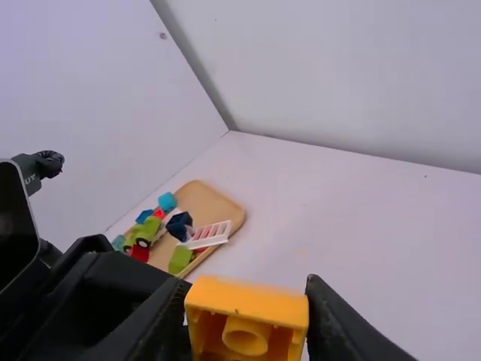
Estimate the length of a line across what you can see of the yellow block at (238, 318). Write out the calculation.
Actual size: about 3.1 cm
Edge pixels: (187, 318), (308, 318)
Size in pixels = 308 - 187 = 121 px
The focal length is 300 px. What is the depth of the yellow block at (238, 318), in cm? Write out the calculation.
Distance = focal length * actual size / size in pixels = 300 * 3.1 / 121 = 7.7 cm
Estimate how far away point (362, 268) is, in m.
0.326
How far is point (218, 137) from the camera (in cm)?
87.0
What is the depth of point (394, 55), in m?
0.354
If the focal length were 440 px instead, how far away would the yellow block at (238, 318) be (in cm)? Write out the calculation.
Distance = focal length * actual size / size in pixels = 440 * 3.1 / 121 = 11.3 cm
